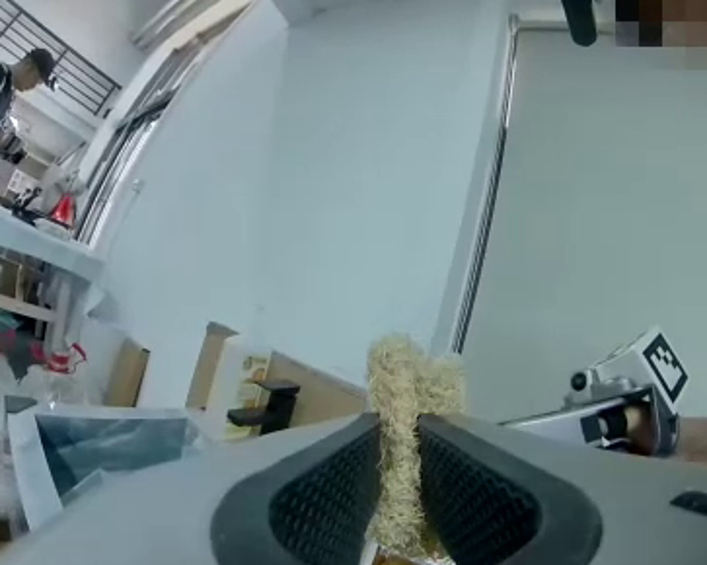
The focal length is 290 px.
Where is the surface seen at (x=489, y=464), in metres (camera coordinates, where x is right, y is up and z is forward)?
(0.033, -0.047, 0.063)

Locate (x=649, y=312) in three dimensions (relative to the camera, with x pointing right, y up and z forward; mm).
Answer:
(721, -84, 511)

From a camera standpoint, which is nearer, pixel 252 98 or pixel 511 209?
pixel 511 209

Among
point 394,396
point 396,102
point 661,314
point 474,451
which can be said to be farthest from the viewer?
point 396,102

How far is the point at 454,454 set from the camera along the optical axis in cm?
7.7

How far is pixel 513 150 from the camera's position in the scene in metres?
0.805

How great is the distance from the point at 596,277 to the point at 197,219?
143.5 cm

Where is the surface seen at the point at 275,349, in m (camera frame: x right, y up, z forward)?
(-0.211, -0.181, 0.786)

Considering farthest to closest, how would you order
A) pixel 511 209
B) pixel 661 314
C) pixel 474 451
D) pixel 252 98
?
pixel 252 98 → pixel 511 209 → pixel 661 314 → pixel 474 451

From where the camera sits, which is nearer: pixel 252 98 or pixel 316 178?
pixel 316 178

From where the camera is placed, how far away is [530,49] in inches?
33.94

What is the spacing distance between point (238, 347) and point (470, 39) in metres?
1.191

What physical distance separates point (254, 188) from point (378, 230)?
22.89 inches

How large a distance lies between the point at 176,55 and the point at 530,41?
579.7 centimetres

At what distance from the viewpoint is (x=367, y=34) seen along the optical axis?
107.5 centimetres

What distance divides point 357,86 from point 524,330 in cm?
100.6

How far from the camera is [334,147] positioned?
0.922 m

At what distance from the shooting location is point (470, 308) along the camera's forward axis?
2.432 ft

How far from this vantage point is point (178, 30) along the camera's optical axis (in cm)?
371.3

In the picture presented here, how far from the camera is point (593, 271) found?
61.1cm

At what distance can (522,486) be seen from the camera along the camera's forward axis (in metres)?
0.051

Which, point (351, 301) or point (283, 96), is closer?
point (351, 301)

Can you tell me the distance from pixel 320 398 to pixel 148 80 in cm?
611.6
